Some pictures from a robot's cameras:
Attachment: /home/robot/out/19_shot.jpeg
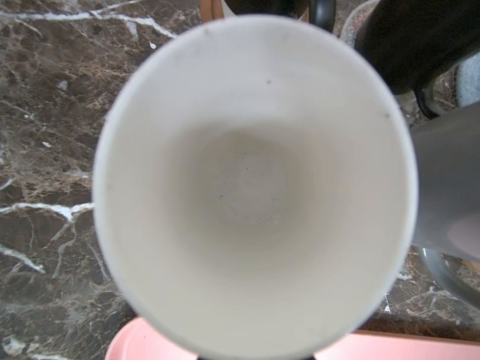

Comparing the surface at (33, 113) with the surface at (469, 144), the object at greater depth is the surface at (33, 113).
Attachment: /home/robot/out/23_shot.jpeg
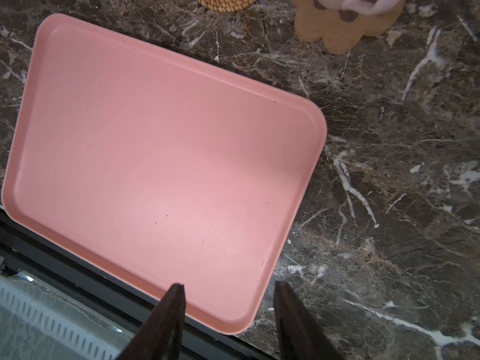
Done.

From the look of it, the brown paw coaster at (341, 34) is 0.214 m from the camera.
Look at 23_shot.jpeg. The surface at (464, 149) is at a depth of 0.213 m.
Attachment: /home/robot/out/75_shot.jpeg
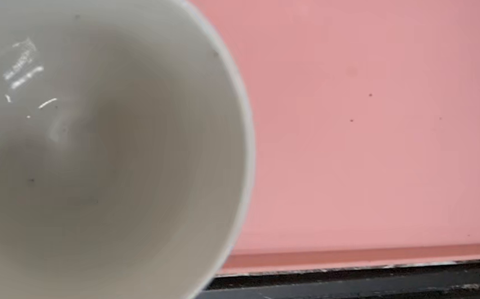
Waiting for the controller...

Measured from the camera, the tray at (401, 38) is 0.266 m away.
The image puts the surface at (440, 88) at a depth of 0.281 m.
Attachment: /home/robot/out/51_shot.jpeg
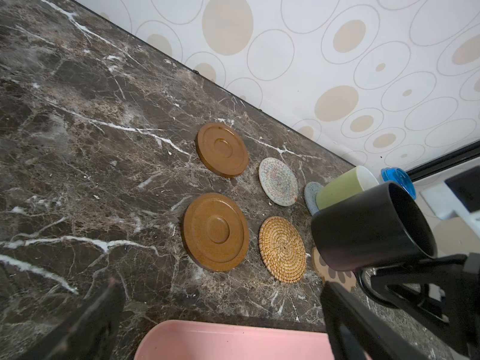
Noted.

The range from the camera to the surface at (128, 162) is 0.273 m.
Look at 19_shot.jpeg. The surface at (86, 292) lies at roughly 0.176 m from the camera.
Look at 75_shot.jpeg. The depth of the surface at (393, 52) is 0.263 m.
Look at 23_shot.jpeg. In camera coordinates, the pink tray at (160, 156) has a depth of 0.248 m.
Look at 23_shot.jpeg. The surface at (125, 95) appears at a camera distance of 0.249 m.
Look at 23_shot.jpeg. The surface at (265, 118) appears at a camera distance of 0.230 m.
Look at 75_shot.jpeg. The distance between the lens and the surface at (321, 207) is 0.241 m.
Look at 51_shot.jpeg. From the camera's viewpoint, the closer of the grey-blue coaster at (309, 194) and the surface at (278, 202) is the surface at (278, 202).
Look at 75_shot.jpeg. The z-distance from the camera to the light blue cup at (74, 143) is 0.160 m.
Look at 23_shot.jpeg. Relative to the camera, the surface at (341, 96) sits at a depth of 0.223 m.
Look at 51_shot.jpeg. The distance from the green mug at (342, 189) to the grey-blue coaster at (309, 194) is 0.072 m.
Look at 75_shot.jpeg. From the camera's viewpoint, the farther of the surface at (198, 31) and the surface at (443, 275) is the surface at (443, 275).
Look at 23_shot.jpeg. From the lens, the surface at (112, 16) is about 0.248 m away.
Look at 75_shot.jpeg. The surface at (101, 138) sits 0.163 m from the camera.
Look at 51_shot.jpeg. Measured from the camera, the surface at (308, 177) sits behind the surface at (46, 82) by 0.260 m.
